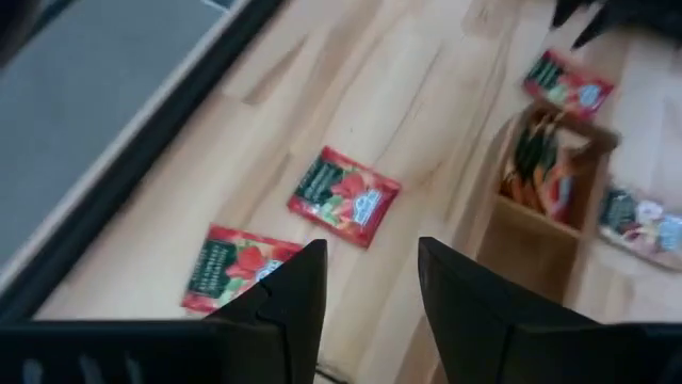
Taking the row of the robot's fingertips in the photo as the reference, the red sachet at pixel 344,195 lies above it.
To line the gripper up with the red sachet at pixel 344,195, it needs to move 9 mm to the left.
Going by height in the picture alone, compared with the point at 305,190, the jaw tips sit lower.
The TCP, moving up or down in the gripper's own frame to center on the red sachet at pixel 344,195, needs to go 43 mm down.
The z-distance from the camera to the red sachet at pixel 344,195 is 288 mm.
